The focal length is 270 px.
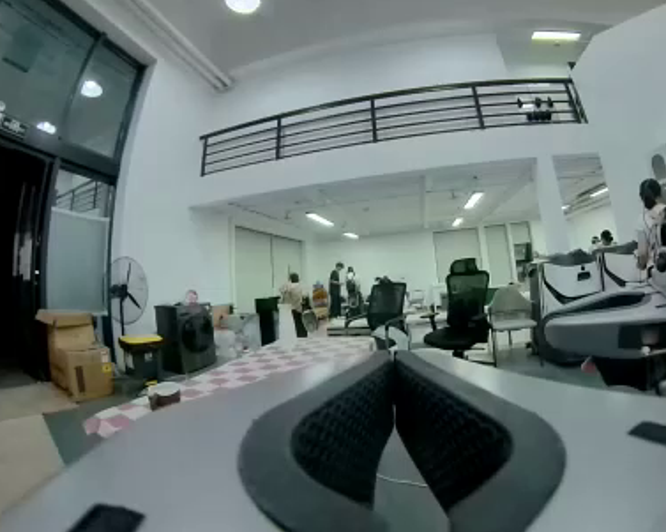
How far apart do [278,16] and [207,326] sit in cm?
516.7

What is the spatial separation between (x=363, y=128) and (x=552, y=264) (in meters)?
3.001

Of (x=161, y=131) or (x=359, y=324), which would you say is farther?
(x=161, y=131)

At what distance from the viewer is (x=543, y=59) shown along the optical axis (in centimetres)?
299.9

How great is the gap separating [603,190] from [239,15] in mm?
8062

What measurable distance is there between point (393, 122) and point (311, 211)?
262.6cm

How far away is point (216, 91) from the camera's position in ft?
14.719

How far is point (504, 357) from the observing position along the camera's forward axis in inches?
99.24

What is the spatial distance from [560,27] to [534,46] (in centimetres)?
73.2

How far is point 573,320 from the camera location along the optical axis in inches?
5.71

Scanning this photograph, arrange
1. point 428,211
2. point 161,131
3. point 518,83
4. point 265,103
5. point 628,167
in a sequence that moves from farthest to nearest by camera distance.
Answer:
1. point 428,211
2. point 265,103
3. point 161,131
4. point 518,83
5. point 628,167

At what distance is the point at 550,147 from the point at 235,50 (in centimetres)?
552.0

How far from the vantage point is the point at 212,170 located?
14.191 ft

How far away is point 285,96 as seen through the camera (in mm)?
3955

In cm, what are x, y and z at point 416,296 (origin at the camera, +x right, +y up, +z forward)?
(197.5, -76.7, 625.3)

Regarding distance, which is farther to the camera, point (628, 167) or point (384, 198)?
point (384, 198)

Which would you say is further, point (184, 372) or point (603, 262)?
point (184, 372)

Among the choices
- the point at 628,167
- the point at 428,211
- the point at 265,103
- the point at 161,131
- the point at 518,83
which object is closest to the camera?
the point at 628,167

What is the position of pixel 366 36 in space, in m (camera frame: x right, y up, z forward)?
(0.377, 3.646, 3.285)

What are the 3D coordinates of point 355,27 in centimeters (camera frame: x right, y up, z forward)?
(19.4, 381.2, 326.5)

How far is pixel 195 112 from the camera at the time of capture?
4168 mm

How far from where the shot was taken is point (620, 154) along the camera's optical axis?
187.4cm

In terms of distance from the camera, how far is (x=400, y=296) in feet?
9.347
